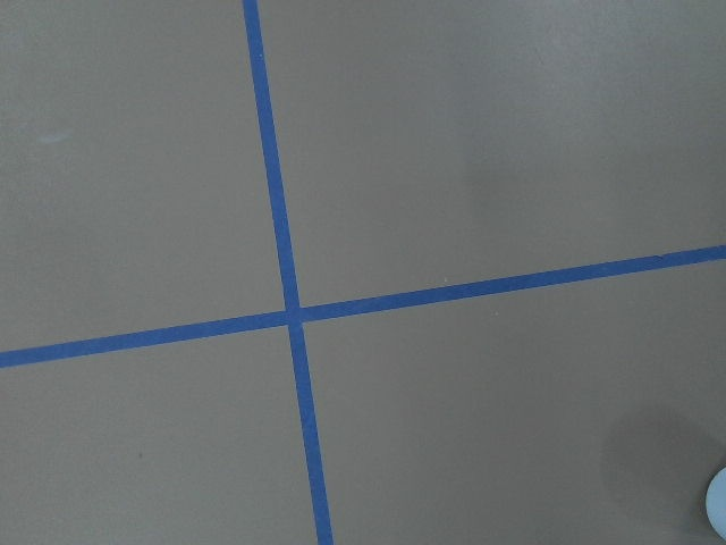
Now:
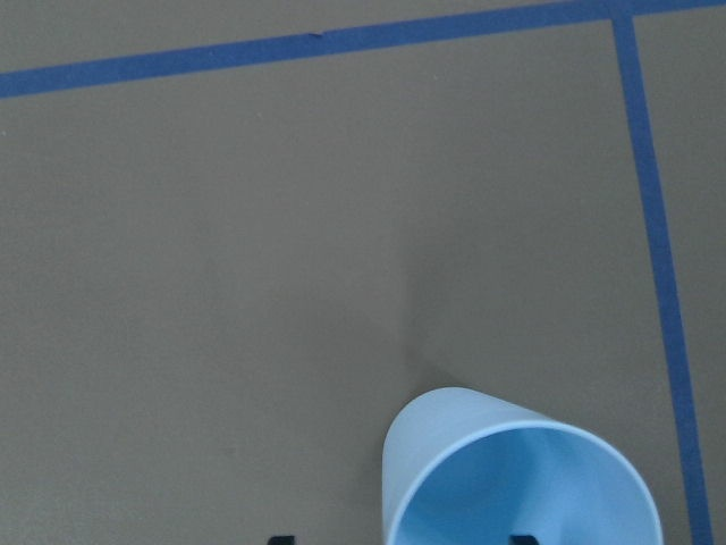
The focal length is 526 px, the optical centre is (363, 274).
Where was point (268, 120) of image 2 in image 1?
[634, 305]
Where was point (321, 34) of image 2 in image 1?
[662, 255]
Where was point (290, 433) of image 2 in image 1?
[647, 489]
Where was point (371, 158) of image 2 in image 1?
[690, 326]
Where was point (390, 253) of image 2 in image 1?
[702, 382]
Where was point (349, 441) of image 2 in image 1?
[680, 494]
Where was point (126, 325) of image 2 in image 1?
[557, 423]
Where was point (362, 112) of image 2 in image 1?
[685, 300]
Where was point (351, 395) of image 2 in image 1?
[680, 467]
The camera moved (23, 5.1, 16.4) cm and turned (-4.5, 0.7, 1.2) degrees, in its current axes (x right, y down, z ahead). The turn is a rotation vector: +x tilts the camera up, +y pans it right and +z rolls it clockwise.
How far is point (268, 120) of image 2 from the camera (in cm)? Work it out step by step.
Match in image 1: (634, 305)
Lens distortion: small
Without the rotation = (634, 305) rotated by (4.5, -0.7, -1.2) degrees = (626, 258)
Parallax in x = 626 − 268 = 358 px
Pixels from centre = 626 − 363 = 263 px
Depth = (focal length × move right − pixels from centre × move ahead) ÷ parallax = (526 × 23 − 263 × 16.4) ÷ 358 = (12098 − 4313.2) ÷ 358 = 7784.8 ÷ 358 = 21.7 cm
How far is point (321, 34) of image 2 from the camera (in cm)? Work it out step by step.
Match in image 1: (662, 255)
Lens distortion: small
Without the rotation = (662, 255) rotated by (4.5, -0.7, -1.2) degrees = (655, 207)
Parallax in x = 655 − 321 = 334 px
Pixels from centre = 655 − 363 = 292 px
Depth = (focal length × move right − pixels from centre × move ahead) ÷ parallax = (526 × 23 − 292 × 16.4) ÷ 334 = (12098 − 4788.8) ÷ 334 = 7309.2 ÷ 334 = 21.9 cm
